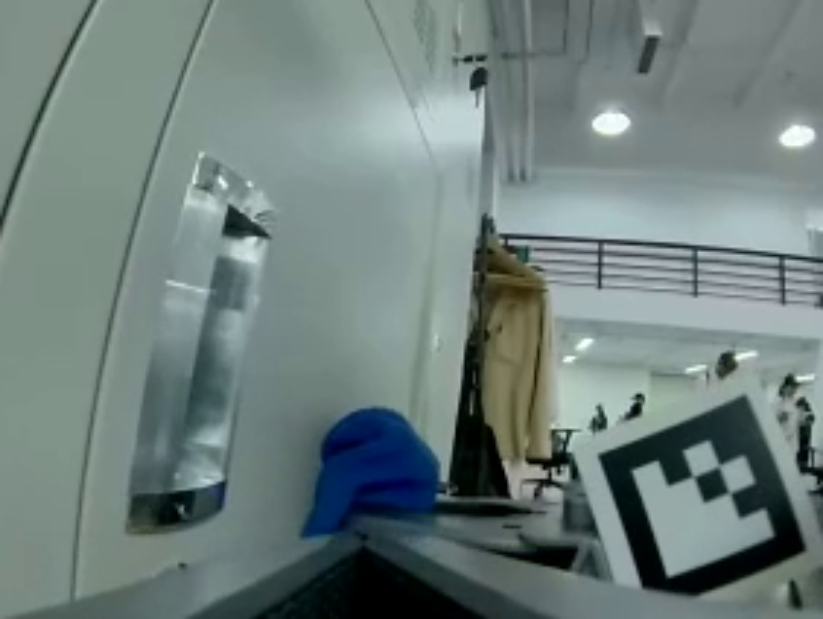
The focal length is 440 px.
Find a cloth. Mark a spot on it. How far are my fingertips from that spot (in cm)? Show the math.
Where the fingertips would meet: pixel (387, 517), depth ≈ 11.0 cm
Cloth: pixel (369, 465), depth ≈ 19.3 cm
Ahead = object depth − fingertip depth = 19.3 − 11.0 = 8.3 cm
Right of the fingertips ≈ -0.3 cm
Down from the fingertips ≈ 1.5 cm
Total distance = √(ahead² + right² + down²) = √(8.3² + (-0.3)² + 1.5²) = 8.4 cm
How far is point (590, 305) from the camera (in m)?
5.000
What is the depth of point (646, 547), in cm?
10.8
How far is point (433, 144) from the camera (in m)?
0.379
